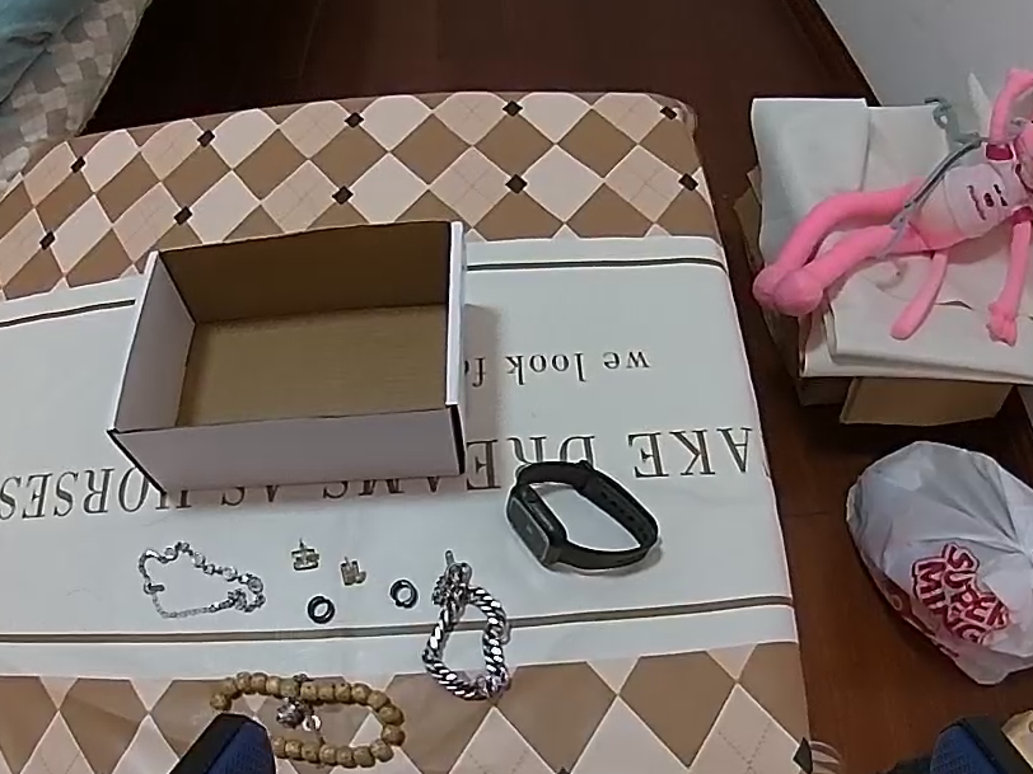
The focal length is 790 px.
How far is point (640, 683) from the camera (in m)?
0.38
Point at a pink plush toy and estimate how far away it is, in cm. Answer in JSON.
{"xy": [1029, 163], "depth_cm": 71.2}
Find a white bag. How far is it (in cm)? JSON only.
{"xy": [973, 558], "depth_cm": 73.2}
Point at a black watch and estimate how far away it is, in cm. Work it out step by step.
Location: (534, 524)
Endpoints: (506, 514), (654, 520)
Size in the image = √((654 − 506)² + (520 − 514)²) = 148 px
Physical size ≈ 7.5 cm
Depth = focal length × physical size ÷ size in the image = 790 × 7.5 ÷ 148 = 40.0 cm
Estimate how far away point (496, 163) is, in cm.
51.5
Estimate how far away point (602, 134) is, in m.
0.54
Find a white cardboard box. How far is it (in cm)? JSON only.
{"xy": [280, 359], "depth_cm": 43.3}
